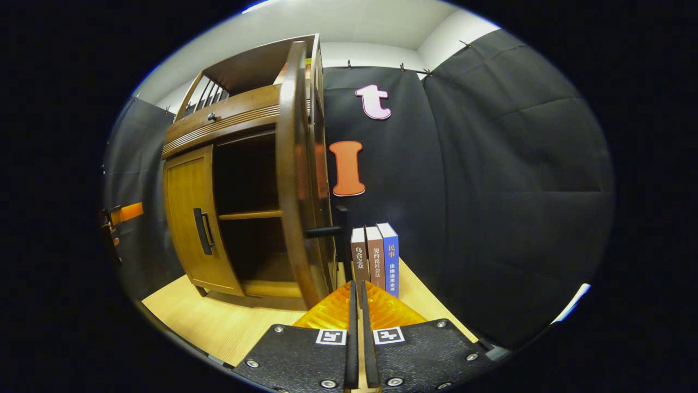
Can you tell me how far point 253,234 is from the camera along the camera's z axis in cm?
78.9

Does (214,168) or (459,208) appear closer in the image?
(214,168)

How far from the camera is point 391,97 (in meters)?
0.91

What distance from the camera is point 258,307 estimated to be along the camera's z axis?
0.48 meters

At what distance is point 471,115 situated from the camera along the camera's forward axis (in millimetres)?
649

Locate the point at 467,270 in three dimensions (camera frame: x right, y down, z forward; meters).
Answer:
(0.644, 0.435, 0.733)

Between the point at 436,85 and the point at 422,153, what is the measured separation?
2.013 feet

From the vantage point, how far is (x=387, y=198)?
0.93 metres

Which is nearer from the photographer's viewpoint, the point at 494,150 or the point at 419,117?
the point at 494,150

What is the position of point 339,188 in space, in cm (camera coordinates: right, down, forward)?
(-5.8, -7.5, 91.2)

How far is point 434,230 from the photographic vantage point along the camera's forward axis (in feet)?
3.03

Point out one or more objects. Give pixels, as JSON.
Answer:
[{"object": "light wooden floor", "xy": [218, 322]}]

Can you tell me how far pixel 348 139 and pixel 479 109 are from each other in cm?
74.8

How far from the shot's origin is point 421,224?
0.93 meters

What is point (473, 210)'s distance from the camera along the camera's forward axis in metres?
0.73

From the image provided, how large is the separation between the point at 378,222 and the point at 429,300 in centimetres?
55.3

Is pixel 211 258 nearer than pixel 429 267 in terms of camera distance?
Yes

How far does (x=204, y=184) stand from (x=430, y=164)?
1.05m
